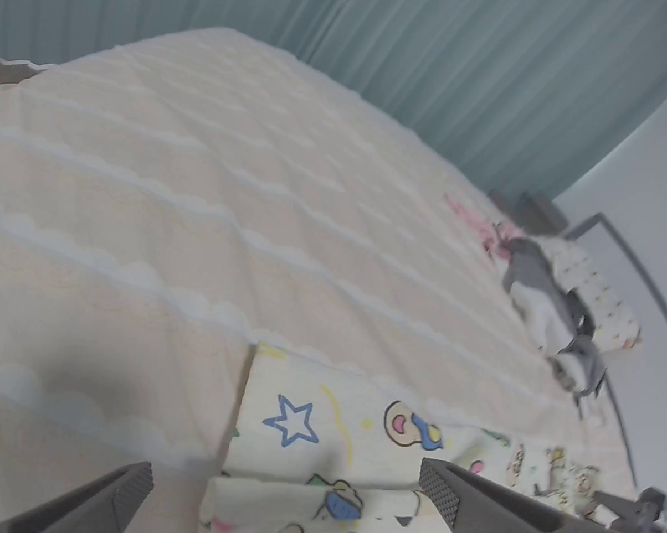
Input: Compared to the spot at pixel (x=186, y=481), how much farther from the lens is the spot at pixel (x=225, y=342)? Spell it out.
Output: Five centimetres.
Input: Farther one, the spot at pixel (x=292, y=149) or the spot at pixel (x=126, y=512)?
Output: The spot at pixel (x=292, y=149).
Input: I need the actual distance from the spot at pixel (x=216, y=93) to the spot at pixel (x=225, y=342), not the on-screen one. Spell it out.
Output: Thirty-seven centimetres.
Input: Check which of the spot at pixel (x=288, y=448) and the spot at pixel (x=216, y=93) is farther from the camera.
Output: The spot at pixel (x=216, y=93).
